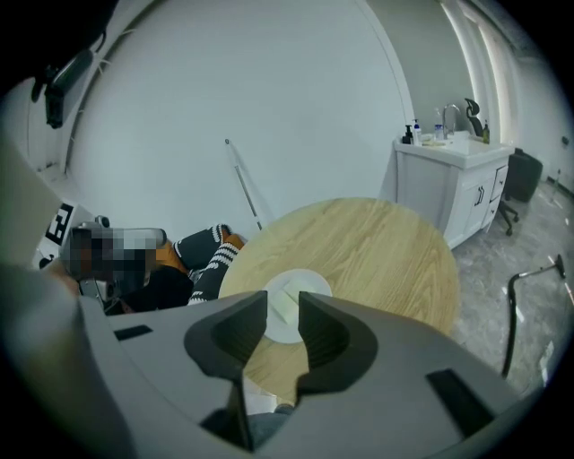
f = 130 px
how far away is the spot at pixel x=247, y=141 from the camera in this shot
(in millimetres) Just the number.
675
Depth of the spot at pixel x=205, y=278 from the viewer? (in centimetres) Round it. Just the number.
64
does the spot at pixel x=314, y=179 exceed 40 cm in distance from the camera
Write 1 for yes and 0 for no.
1
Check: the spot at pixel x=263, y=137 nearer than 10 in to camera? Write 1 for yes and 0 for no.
0
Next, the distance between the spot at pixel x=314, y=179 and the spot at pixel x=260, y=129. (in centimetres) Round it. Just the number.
43
